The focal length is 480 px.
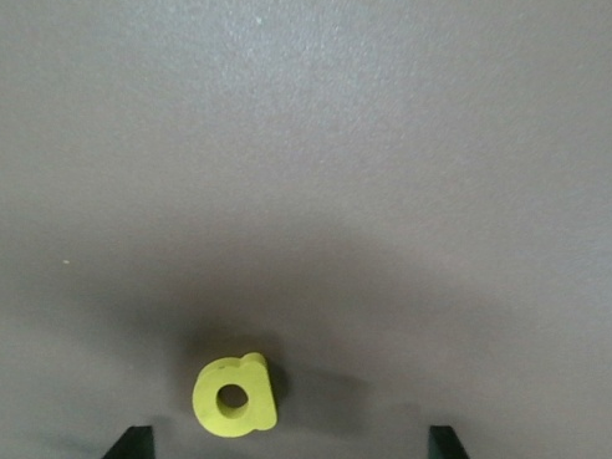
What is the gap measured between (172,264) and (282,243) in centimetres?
3.4

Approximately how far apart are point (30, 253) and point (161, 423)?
0.067m

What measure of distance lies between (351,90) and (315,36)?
0.060 feet

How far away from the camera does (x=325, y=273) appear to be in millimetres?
151

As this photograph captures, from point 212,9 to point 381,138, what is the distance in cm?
6.0

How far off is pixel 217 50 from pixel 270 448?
0.126m

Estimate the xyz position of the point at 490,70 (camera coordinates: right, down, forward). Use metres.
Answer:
(0.056, -0.048, 0.146)

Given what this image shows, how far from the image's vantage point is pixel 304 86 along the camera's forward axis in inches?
5.64

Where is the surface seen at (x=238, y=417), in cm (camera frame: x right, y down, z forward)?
(-2.1, 5.9, 14.9)

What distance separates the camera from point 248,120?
14.4cm

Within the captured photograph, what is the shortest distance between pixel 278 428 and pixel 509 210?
104 millimetres

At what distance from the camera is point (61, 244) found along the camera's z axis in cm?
14.5

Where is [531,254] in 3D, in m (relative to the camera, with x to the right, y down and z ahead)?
(0.074, 0.008, 0.154)

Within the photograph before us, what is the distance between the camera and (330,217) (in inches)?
5.86

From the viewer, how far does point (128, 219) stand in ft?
0.477

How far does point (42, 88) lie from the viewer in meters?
0.140

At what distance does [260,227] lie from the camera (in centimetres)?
14.8

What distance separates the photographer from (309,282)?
0.496ft
